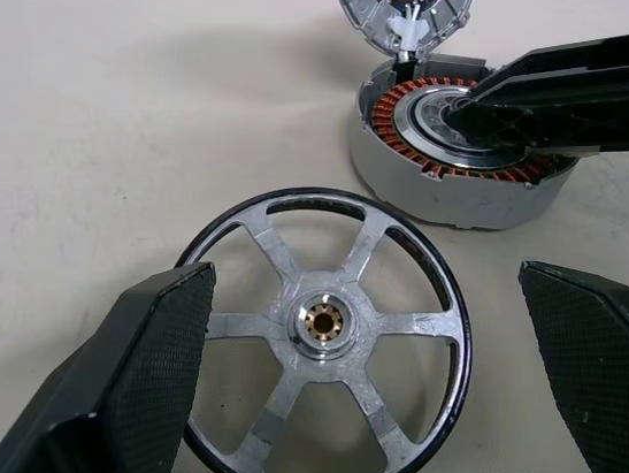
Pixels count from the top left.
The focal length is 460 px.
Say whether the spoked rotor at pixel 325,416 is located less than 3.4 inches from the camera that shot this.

No

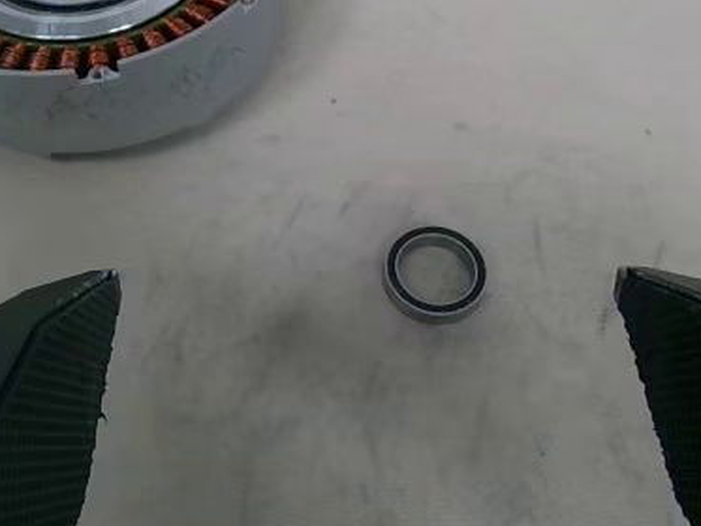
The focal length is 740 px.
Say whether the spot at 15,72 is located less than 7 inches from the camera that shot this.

Yes

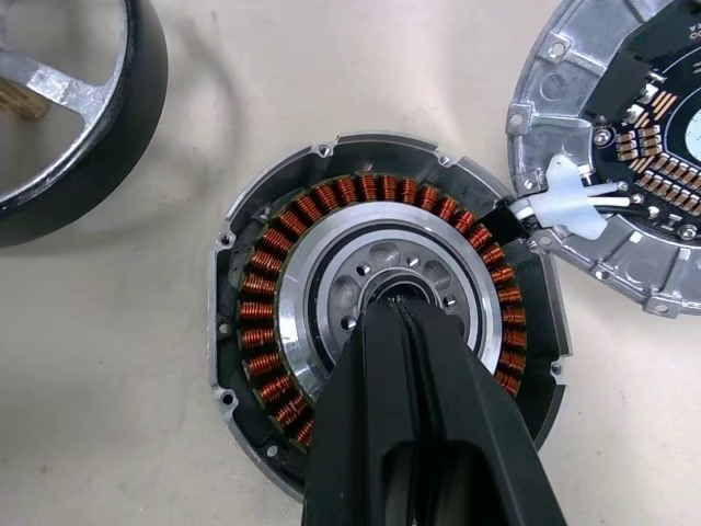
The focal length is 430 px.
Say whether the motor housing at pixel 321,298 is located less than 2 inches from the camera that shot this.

No

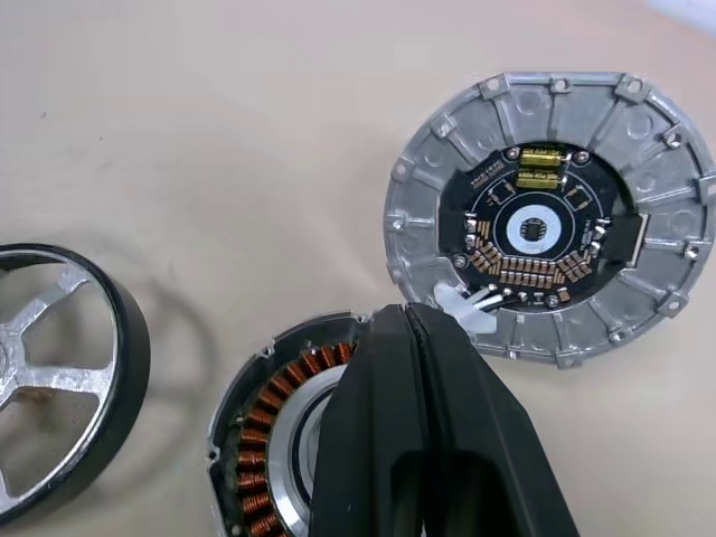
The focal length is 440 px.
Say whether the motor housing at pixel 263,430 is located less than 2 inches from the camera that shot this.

No

